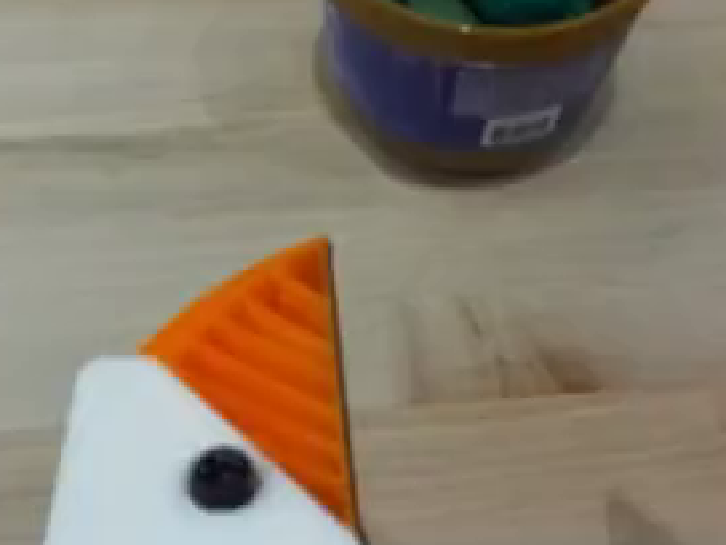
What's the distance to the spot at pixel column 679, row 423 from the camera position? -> Approximately 34.5 centimeters
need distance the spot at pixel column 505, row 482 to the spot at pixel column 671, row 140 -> Approximately 14.8 centimeters
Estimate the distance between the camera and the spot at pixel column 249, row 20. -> Approximately 36.7 centimeters
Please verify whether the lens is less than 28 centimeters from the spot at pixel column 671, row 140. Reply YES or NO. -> NO
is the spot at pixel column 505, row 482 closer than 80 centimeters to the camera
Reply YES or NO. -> YES
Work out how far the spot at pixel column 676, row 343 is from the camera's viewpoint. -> Approximately 35.9 centimeters
